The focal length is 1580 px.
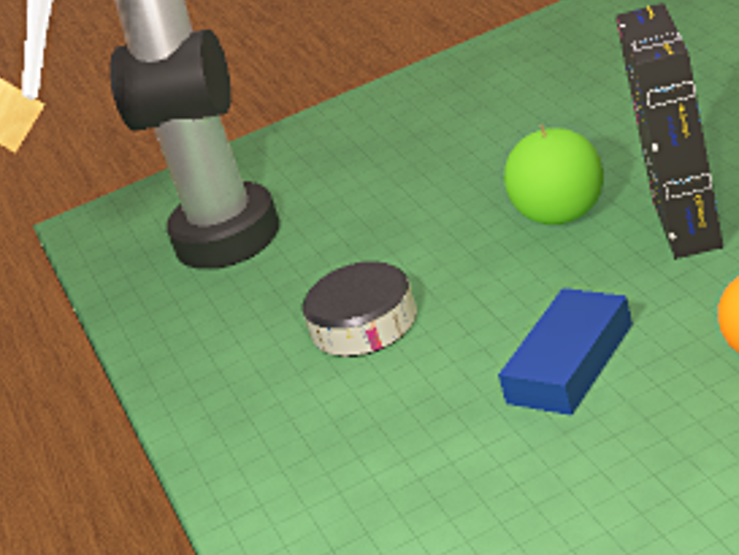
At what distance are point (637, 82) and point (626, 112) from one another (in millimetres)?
278

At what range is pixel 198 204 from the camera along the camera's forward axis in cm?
135.7

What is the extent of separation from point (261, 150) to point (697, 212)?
0.507 metres

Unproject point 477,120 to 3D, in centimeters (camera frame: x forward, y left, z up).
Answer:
(147.5, -10.2, 14.7)

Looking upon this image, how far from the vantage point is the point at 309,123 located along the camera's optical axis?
156.1 cm

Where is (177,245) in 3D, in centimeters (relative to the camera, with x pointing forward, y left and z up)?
(137.4, 16.6, 2.9)

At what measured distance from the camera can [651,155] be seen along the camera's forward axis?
46.53 inches

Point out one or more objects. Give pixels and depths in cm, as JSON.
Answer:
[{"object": "can", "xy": [358, 309], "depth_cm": 119.8}, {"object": "box", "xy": [669, 131], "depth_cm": 114.4}, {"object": "block", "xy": [567, 350], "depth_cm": 110.3}]

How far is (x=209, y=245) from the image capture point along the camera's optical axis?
4.443 ft

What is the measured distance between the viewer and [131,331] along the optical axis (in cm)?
132.5

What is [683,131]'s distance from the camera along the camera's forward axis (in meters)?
1.145

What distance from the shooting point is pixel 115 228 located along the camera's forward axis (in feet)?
4.865

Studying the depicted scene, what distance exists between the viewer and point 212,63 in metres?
1.307
